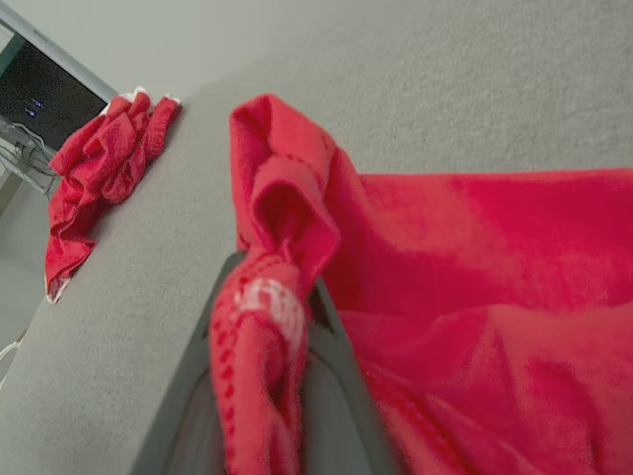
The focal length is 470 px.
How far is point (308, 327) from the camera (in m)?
0.079
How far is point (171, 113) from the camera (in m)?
0.528
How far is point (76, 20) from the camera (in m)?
0.967
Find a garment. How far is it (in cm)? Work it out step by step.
Pixel: (101, 161)
Edge pixels: (53, 158), (118, 203)
Span in pixels = √((118 − 53)² + (203 − 158)²) = 79 px
True span ≈ 7.7 cm
Depth = focal length × true span ÷ span in pixels = 470 × 7.7 ÷ 79 = 45.8 cm
